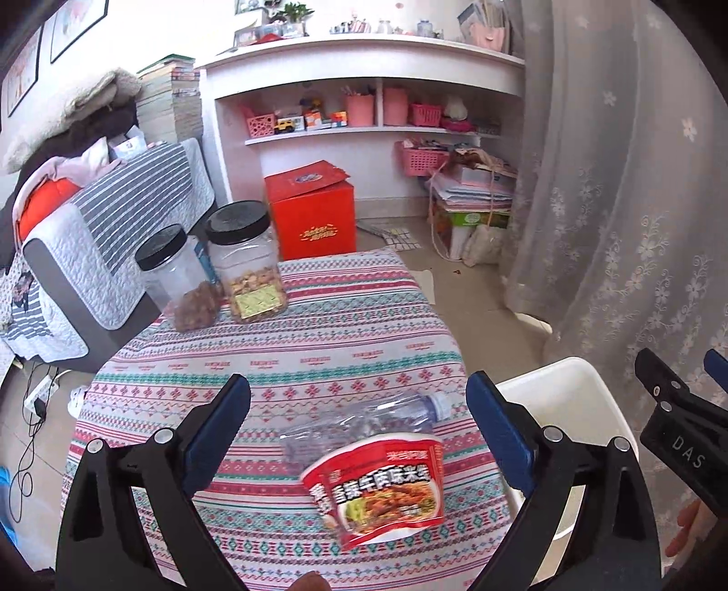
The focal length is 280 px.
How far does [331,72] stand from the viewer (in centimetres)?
53.0

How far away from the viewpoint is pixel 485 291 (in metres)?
0.854

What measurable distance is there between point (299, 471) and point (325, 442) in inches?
2.33

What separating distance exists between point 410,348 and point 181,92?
107.4cm

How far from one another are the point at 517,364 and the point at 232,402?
2.408 ft

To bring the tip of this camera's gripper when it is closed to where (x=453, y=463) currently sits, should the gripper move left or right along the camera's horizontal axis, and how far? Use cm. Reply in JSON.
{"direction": "right", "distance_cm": 10.2}

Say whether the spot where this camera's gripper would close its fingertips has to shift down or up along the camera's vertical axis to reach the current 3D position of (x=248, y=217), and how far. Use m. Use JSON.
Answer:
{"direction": "up", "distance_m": 0.144}

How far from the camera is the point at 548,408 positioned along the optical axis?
394 millimetres

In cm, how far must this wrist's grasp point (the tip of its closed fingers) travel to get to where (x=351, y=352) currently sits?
24.9

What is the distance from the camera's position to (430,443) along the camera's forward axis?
8.79 inches

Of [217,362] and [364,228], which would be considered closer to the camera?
[217,362]

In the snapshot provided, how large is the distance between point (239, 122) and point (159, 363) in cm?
80.1

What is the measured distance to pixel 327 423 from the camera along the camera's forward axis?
10.06 inches

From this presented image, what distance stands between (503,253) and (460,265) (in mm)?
170

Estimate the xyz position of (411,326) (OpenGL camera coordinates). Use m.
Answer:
(0.077, -0.037, -0.404)

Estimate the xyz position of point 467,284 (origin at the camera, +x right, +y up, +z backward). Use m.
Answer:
(0.363, 0.054, -0.886)

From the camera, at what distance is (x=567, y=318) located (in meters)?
0.516

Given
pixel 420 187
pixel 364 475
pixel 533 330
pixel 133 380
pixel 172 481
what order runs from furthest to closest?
pixel 420 187 → pixel 533 330 → pixel 133 380 → pixel 364 475 → pixel 172 481

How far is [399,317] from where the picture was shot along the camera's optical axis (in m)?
0.416

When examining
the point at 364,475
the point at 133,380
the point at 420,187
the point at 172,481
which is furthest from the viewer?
the point at 420,187

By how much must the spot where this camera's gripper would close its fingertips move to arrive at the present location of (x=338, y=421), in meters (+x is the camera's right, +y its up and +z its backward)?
(-0.019, -0.083, -0.126)

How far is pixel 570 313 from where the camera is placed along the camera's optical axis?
19.96 inches

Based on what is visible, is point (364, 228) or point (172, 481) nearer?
point (172, 481)

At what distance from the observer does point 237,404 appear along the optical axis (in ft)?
0.313

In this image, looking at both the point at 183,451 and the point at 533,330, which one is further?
the point at 533,330

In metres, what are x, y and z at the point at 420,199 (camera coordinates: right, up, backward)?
(0.285, 0.467, -1.216)

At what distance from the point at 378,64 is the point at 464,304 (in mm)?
733
